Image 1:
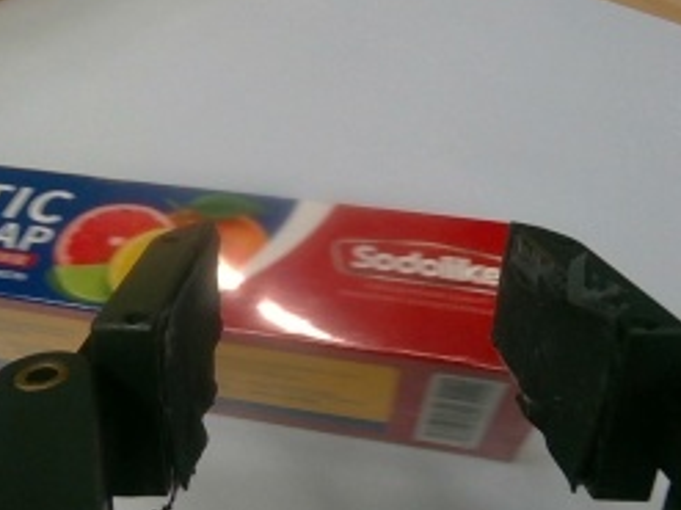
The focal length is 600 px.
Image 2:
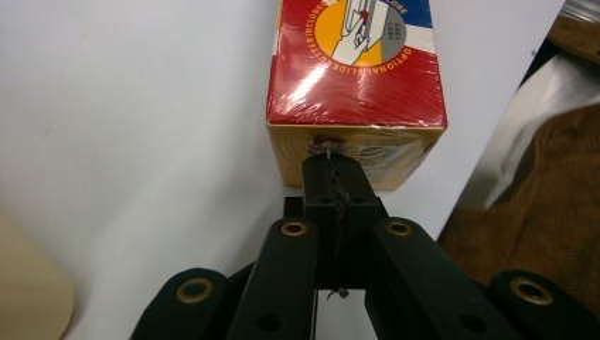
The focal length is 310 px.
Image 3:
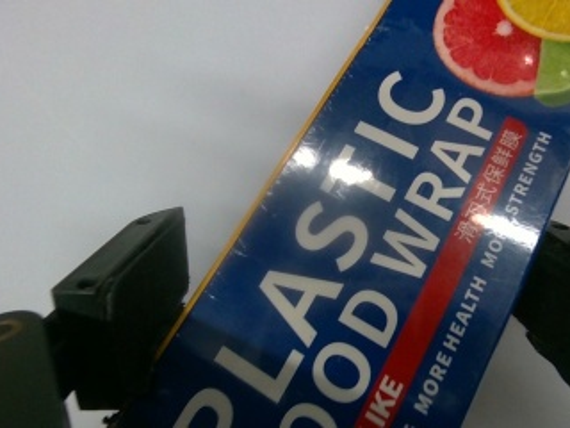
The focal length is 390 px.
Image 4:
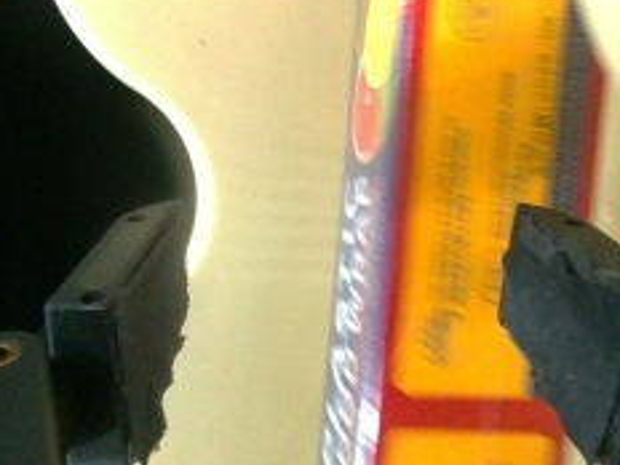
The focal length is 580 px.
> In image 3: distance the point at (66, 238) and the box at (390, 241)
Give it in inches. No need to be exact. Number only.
5
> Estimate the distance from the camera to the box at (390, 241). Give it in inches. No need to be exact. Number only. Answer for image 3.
3
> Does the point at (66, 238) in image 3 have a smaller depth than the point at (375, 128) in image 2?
Nope.
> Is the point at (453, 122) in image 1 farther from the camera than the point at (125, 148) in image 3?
Yep.
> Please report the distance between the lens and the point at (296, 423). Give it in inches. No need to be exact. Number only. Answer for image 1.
8
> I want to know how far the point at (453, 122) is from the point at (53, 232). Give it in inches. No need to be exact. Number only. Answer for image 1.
8
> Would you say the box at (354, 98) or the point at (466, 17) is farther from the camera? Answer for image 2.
point at (466, 17)
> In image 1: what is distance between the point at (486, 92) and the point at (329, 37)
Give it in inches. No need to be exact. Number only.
4
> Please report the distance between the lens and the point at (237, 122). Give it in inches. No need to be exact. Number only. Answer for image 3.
6
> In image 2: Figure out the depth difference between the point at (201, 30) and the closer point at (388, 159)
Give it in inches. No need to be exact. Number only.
3
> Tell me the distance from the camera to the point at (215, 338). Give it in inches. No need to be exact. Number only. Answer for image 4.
10
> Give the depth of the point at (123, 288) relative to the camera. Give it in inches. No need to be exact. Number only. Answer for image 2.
5
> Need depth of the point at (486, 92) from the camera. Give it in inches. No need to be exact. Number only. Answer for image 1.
13
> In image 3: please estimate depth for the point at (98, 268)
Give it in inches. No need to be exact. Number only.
3
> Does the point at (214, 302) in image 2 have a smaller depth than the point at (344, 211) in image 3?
Yep.
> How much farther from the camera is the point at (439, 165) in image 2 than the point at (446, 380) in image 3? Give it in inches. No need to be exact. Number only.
3
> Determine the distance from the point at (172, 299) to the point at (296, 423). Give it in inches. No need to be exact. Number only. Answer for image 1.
5
